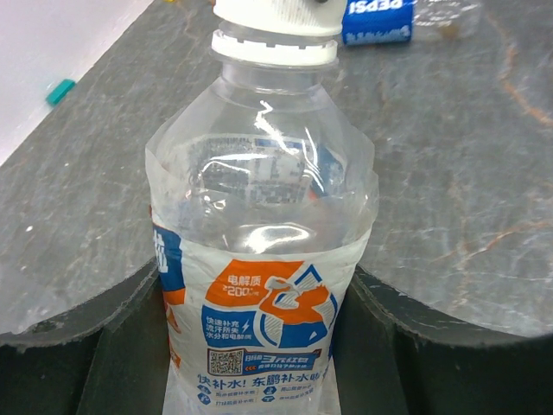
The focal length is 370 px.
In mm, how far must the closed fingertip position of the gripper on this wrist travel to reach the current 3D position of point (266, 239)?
63

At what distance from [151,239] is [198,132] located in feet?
1.051

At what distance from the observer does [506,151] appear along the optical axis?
13.26 inches

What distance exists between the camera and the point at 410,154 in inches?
14.19

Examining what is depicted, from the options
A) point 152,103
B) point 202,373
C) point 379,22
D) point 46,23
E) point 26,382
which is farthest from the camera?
point 46,23

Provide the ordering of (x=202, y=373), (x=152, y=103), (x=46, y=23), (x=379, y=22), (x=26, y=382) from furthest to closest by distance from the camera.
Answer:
1. (x=46, y=23)
2. (x=152, y=103)
3. (x=379, y=22)
4. (x=202, y=373)
5. (x=26, y=382)

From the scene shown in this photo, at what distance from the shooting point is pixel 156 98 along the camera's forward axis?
51.1cm

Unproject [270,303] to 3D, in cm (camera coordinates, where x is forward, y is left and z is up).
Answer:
(9.6, 0.2, -2.5)

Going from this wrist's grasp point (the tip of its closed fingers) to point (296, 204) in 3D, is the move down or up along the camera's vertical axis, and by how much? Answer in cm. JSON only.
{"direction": "up", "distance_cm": 2.0}

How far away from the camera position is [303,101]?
8.7 cm

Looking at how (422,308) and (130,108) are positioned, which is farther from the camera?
(130,108)

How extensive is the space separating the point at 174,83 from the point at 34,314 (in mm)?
338

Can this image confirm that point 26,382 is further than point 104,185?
No

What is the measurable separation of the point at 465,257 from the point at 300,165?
260 millimetres

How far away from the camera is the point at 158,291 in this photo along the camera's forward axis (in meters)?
0.104

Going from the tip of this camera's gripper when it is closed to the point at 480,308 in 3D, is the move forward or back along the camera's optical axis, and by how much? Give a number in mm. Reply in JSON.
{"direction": "forward", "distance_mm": 128}

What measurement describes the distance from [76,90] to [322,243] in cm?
62.1

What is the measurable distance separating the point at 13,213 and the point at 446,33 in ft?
1.861

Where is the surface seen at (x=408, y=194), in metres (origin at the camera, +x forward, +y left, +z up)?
(0.339, -0.117, 0.011)

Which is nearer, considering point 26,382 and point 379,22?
point 26,382

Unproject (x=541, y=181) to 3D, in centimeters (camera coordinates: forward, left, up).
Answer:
(31.6, -21.8, 2.1)

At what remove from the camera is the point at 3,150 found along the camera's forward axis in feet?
1.776

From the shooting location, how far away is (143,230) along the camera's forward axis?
1.293ft

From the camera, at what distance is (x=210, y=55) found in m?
0.530

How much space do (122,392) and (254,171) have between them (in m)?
0.055

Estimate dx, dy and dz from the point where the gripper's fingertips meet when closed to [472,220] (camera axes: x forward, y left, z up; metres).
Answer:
(0.164, -0.169, 0.009)

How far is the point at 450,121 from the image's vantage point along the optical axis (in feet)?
1.210
